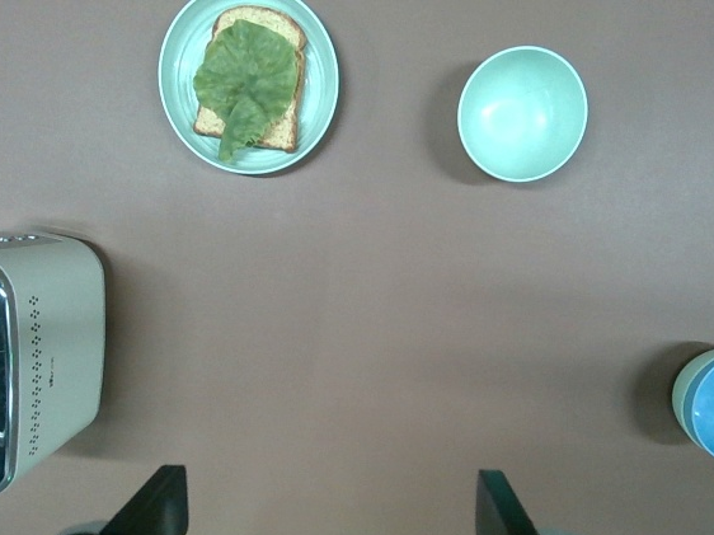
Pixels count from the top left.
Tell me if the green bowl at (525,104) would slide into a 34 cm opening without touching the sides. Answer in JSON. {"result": true}
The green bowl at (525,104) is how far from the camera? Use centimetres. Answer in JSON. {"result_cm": 54.6}
